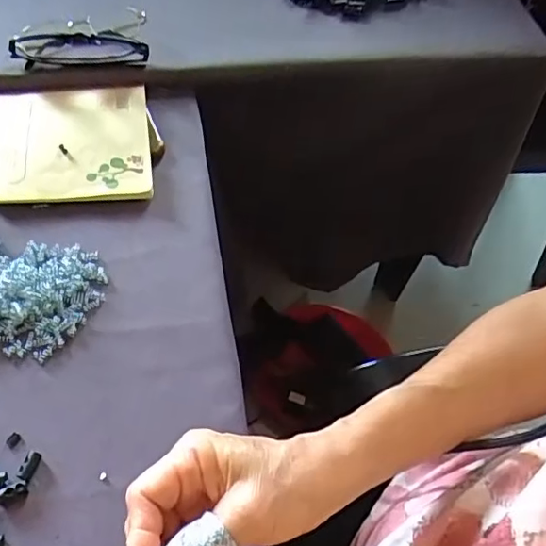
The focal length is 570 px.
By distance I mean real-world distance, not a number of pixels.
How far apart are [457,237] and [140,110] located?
1.524ft

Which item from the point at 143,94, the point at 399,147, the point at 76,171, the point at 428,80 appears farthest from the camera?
the point at 399,147

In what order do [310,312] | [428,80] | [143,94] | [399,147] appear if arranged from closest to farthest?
[143,94]
[428,80]
[399,147]
[310,312]

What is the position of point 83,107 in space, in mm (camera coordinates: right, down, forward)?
(-178, -155, 515)

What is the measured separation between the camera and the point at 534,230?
107.3cm

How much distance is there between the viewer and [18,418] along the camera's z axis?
14.01 inches

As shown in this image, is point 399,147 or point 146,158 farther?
point 399,147

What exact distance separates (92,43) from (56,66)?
0.04 metres

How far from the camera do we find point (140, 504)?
0.26 m

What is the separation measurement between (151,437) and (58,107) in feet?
1.08

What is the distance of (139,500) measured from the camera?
264mm

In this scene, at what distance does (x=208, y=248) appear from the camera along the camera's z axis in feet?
1.49

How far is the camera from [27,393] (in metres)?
0.37

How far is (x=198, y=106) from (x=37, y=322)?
0.28 meters

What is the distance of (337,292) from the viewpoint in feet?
3.47

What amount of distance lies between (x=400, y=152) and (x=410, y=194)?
78 mm

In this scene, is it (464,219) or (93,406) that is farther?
(464,219)

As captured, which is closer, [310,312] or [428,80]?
[428,80]

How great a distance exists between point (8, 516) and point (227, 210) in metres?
0.47

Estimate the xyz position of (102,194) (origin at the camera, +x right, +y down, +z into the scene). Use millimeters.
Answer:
(-146, -67, 467)

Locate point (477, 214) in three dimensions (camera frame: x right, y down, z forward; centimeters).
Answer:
(25.6, -7.4, 77.8)

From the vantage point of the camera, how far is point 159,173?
0.50 metres

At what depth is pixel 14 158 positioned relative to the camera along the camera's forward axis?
46.4 centimetres
